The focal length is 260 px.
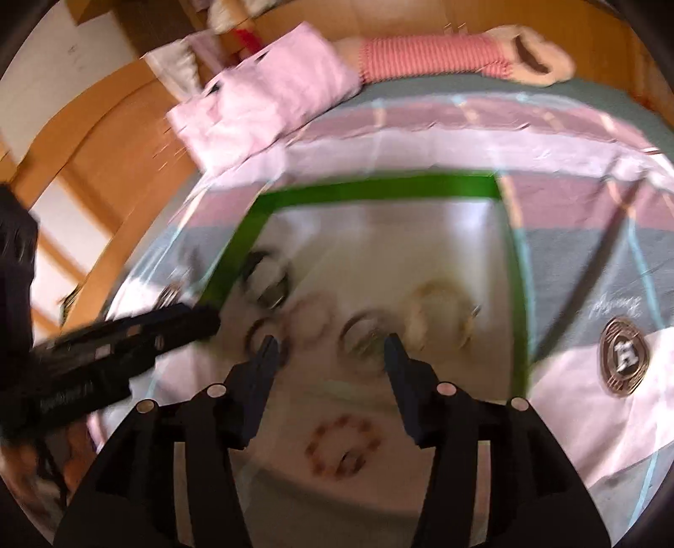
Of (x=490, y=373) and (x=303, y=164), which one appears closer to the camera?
(x=490, y=373)

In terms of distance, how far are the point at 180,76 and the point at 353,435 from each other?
0.950 metres

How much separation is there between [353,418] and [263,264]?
0.216 meters

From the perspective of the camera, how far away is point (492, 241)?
0.233 meters

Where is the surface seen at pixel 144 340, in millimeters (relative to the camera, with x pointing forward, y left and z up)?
(89, 82, -29)

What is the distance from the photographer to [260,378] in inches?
3.30

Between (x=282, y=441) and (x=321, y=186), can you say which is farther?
(x=321, y=186)

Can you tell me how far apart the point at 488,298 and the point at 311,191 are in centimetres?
21.6

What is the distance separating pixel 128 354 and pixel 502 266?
0.857 ft

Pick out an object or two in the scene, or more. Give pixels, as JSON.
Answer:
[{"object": "red beaded bracelet", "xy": [341, 447]}]

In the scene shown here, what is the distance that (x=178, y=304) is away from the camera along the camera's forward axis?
0.508ft

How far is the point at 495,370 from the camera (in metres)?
0.165

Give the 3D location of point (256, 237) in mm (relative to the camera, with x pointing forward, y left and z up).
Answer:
(307, 93, 46)

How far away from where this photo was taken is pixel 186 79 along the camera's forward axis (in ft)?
1.777

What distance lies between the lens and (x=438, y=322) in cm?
19.9

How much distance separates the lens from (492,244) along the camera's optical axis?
23.1cm

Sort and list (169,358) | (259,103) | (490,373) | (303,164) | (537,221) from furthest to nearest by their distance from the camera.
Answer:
(259,103) > (303,164) > (169,358) > (537,221) > (490,373)

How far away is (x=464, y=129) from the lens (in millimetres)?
381
